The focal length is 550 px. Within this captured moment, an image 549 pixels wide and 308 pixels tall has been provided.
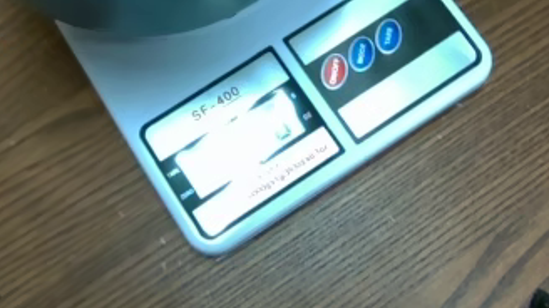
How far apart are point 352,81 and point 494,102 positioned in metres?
0.067

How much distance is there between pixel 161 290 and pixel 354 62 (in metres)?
0.126

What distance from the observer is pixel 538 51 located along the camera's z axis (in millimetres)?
251

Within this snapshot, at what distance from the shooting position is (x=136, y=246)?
9.20 inches

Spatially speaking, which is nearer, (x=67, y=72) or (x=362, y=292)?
(x=362, y=292)

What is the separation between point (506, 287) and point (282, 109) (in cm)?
11.6

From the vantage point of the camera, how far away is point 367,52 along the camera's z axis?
0.769 ft

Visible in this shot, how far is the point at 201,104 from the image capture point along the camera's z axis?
0.755ft

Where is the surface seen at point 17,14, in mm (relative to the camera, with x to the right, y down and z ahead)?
(-130, -71, 270)

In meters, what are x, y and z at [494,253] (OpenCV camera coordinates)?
(0.091, 0.041, 0.226)

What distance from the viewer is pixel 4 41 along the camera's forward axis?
26.6 centimetres

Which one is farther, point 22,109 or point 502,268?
point 22,109

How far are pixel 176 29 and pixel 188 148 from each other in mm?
54

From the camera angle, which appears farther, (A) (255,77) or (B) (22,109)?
(B) (22,109)

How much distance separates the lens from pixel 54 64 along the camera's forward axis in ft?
0.854

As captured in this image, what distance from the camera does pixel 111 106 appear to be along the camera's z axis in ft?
0.761

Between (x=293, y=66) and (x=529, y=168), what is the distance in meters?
0.111

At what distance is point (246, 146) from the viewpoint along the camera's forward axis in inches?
8.90

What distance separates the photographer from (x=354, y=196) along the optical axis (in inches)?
9.28

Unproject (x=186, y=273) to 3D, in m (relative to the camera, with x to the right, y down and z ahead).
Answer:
(-0.037, 0.050, 0.230)

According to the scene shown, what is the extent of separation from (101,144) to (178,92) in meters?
0.047
